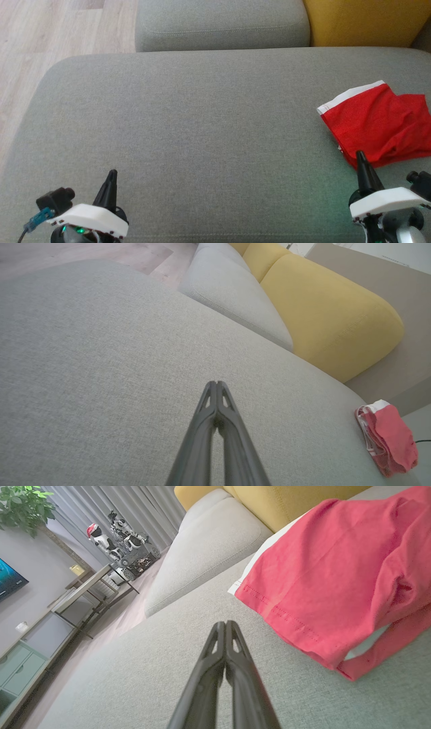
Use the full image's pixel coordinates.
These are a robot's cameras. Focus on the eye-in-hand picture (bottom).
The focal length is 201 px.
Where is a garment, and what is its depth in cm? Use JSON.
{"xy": [353, 570], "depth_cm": 16.7}
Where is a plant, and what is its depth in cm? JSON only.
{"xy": [23, 501], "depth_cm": 255.8}
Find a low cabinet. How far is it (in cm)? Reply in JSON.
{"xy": [12, 661], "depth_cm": 174.1}
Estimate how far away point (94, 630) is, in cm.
240.1
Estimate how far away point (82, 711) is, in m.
0.39
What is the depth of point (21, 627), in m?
2.07
